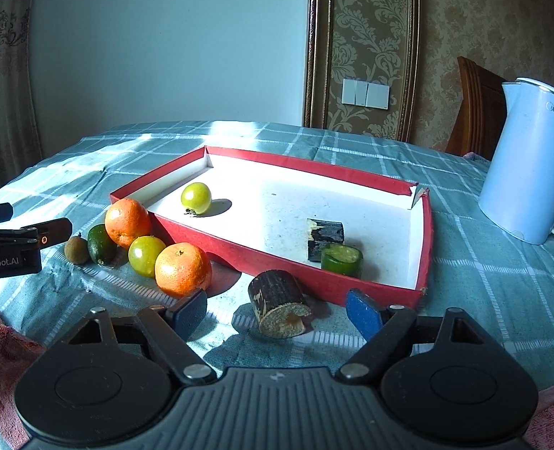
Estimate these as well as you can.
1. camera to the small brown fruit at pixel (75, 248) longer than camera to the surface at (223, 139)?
No.
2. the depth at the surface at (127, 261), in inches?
The camera is 9 inches from the surface at (127, 261).
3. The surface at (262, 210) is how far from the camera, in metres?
Approximately 0.30 metres.
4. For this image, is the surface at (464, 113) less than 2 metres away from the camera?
Yes.
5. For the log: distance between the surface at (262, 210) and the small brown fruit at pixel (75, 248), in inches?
Roughly 8 inches.
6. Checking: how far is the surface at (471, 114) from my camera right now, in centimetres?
Estimated at 76 centimetres.
